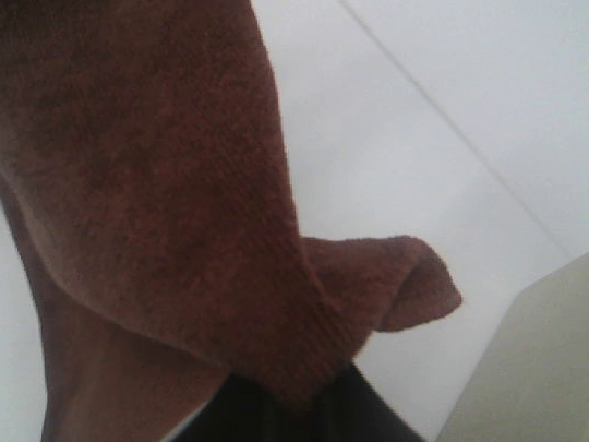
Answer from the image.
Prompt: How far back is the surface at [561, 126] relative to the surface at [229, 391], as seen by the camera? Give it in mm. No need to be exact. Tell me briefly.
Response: Close to 423 millimetres.

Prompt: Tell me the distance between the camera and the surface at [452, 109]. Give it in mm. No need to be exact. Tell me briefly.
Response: Somewhere near 473 millimetres.

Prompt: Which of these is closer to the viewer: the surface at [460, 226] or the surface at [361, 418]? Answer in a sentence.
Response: The surface at [361, 418] is nearer the lens.

